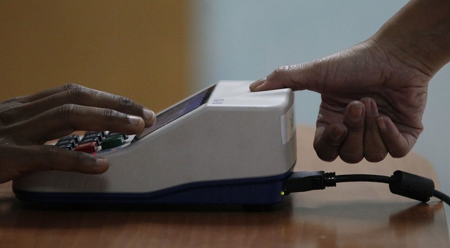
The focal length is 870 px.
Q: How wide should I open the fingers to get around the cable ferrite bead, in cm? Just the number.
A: 2
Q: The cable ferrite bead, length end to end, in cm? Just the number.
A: 3
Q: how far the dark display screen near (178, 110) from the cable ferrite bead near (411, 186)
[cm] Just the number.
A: 20
